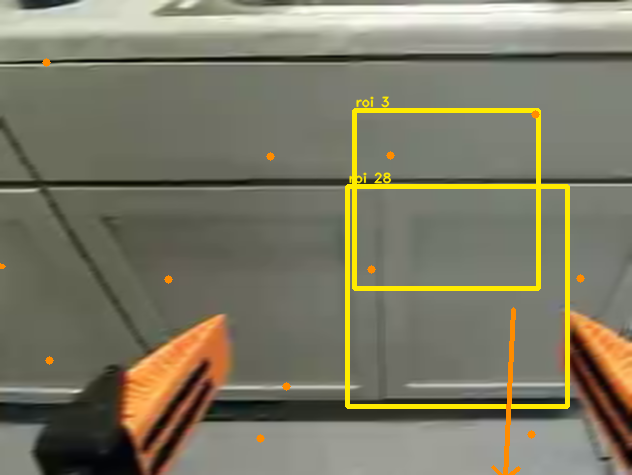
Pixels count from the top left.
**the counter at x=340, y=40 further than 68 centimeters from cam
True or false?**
false

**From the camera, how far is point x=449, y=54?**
41.4 centimeters

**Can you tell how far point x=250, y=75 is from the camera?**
46.1 centimeters

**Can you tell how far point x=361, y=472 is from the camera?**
78.5 centimeters

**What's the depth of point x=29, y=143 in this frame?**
55.3 centimeters

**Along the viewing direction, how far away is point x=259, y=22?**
43.5 centimeters

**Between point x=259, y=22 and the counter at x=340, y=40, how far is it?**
8.2 centimeters

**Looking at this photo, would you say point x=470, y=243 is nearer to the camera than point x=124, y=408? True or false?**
false

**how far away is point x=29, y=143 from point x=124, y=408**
53.2 centimeters

